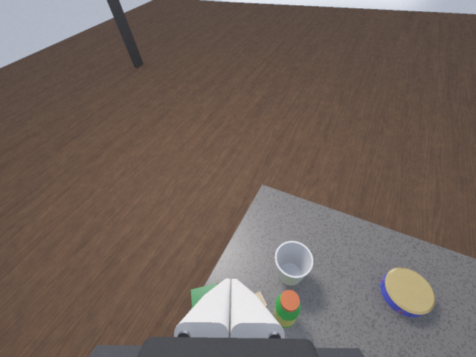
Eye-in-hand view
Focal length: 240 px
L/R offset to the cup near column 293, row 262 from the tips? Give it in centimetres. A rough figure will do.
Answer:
Approximately 13cm to the right.
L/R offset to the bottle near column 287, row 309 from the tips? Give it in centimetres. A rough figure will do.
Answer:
Approximately 8cm to the right.
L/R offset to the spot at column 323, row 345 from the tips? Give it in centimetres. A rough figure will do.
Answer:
Approximately 17cm to the right.
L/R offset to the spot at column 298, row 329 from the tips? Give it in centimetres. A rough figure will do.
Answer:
Approximately 13cm to the right.
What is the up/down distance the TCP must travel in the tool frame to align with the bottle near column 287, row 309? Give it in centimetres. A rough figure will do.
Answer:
I'd say 16cm down.
